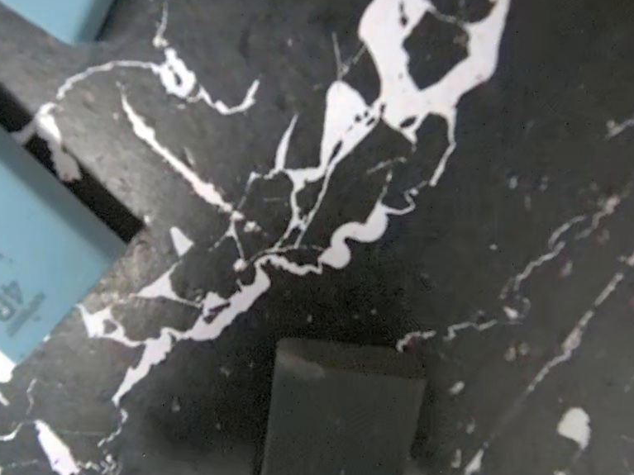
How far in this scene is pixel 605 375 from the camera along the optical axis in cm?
10.4

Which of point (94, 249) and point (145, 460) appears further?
point (145, 460)

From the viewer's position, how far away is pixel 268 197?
3.64 inches

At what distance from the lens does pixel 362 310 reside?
99mm

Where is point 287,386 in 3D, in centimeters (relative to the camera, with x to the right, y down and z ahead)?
(-0.5, 2.3, 9.2)

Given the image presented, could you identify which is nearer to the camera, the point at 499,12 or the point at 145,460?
the point at 499,12

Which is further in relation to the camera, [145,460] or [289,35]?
[145,460]

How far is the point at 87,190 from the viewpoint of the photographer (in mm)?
91

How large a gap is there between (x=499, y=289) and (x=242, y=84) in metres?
0.055

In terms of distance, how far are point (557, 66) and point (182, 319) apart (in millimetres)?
73

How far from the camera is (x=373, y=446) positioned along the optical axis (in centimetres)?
9.6

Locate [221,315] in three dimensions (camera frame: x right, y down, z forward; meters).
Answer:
(-0.017, 0.013, 0.098)

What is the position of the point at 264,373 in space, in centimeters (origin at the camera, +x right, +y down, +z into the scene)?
(-1.0, 2.3, 10.2)

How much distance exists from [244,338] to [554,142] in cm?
6.1

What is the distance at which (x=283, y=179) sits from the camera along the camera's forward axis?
92mm

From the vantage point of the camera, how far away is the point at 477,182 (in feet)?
0.304

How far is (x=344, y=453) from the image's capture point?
0.316ft

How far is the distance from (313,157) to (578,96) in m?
0.043

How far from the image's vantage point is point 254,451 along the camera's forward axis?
0.352 ft

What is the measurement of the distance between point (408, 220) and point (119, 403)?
62 mm

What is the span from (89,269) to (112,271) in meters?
0.010
